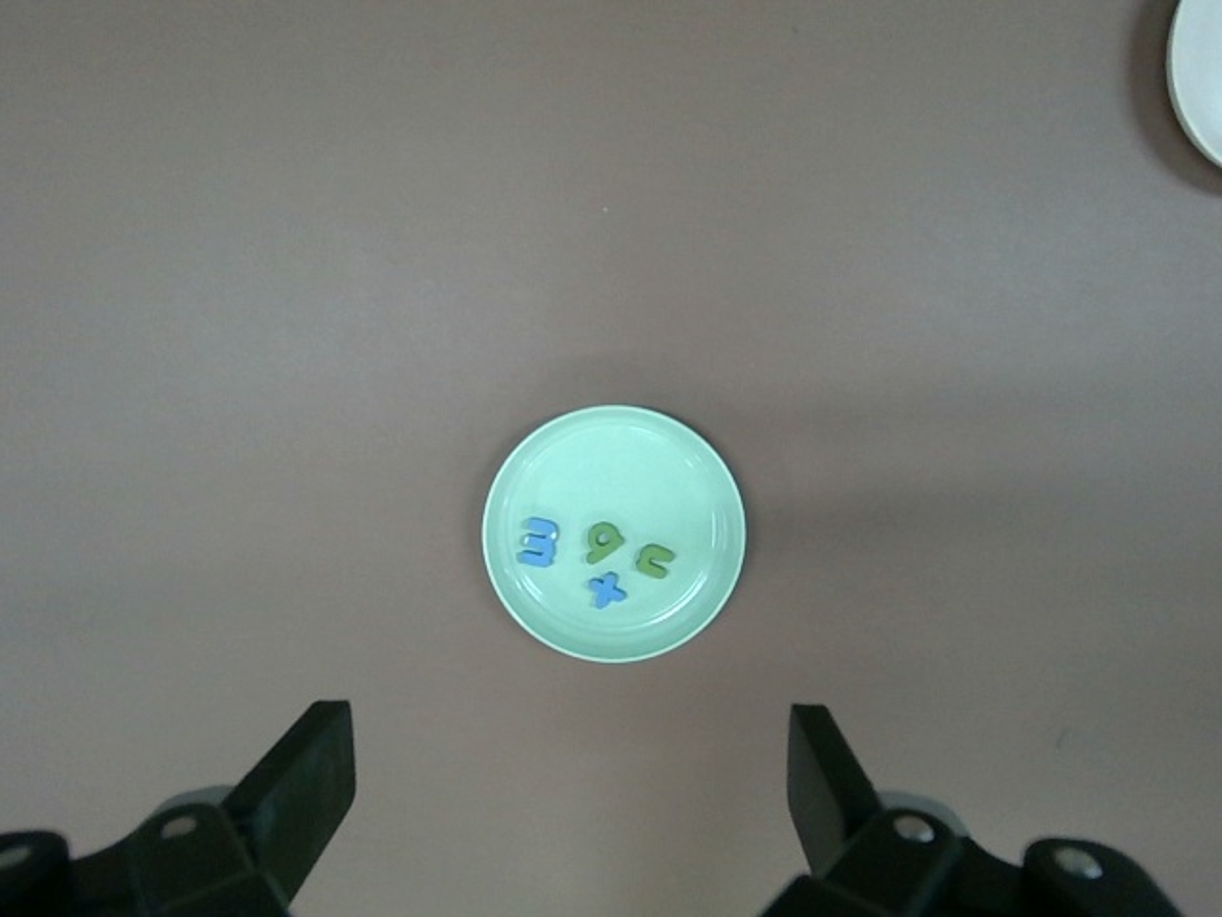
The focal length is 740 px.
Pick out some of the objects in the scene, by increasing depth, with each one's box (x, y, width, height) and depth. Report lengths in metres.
mint green plate: [483, 405, 264, 258]; 0.581 m
blue letter: [517, 518, 42, 49]; 0.581 m
green letter: [586, 522, 38, 42]; 0.583 m
green letter: [636, 544, 40, 35]; 0.584 m
blue plus sign: [588, 571, 38, 38]; 0.588 m

